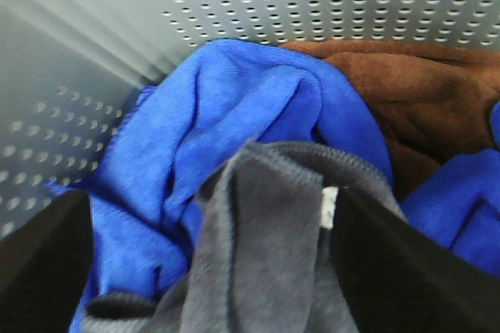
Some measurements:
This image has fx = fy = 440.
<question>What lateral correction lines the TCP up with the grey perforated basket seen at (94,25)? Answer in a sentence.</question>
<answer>For the fingers to line up with the grey perforated basket seen at (94,25), the hand should shift 5.3 cm left.</answer>
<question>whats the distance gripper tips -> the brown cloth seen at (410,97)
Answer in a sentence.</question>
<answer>The gap between the jaw tips and the brown cloth seen at (410,97) is about 15.3 cm.</answer>
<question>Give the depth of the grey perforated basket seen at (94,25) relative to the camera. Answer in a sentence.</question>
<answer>In this image, the depth of the grey perforated basket seen at (94,25) is roughly 21.0 cm.</answer>
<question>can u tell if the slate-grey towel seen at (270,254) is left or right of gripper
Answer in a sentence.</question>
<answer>The slate-grey towel seen at (270,254) lies to the gripper's right.</answer>
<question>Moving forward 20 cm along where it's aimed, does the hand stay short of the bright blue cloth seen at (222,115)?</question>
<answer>no</answer>
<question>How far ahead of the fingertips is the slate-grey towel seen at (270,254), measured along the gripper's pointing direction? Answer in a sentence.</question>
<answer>Only counting the approach direction, the slate-grey towel seen at (270,254) is forward of the fingertip plane by 1.9 cm.</answer>
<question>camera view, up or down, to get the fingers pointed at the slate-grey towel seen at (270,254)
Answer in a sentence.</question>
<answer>The gripper, to aim squarely at the slate-grey towel seen at (270,254), must move in the image down.</answer>
